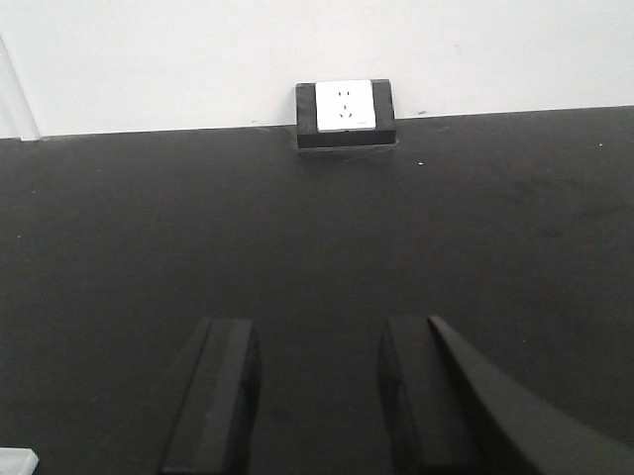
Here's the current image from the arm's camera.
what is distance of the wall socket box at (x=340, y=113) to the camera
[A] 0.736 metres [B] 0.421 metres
A
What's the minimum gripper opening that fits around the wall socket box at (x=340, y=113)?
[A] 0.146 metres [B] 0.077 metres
A
